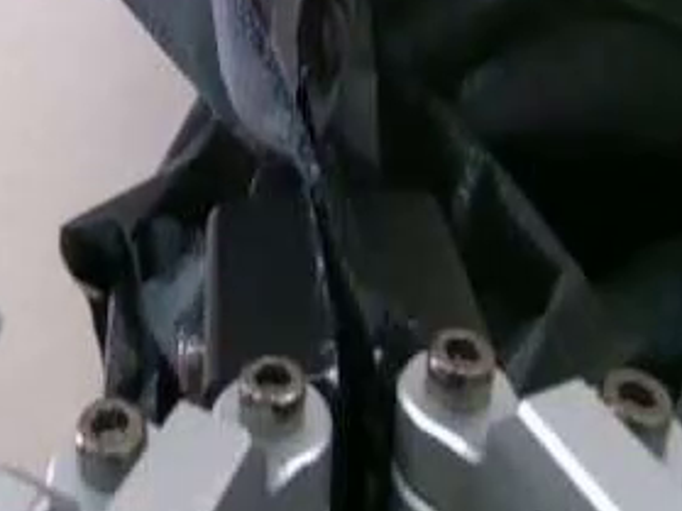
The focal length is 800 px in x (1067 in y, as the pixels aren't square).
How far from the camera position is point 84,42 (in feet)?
1.081

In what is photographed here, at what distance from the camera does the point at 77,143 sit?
34.1 centimetres

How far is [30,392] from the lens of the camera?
1.234 feet

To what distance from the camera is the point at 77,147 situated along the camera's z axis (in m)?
0.341

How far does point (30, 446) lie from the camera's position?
0.383 metres

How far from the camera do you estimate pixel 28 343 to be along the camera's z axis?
1.217 feet
